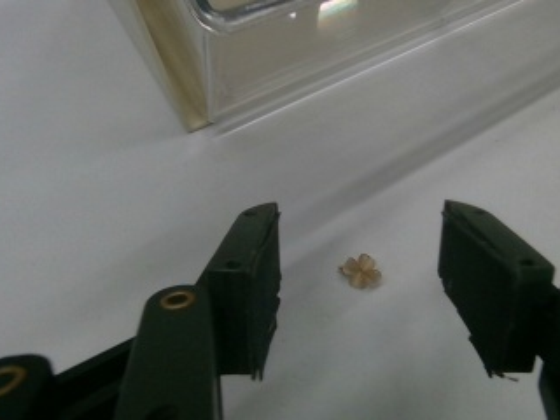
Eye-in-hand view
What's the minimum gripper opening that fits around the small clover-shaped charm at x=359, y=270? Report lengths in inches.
Around 0.4 inches
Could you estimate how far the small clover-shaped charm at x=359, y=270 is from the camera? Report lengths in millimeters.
Around 132 millimeters
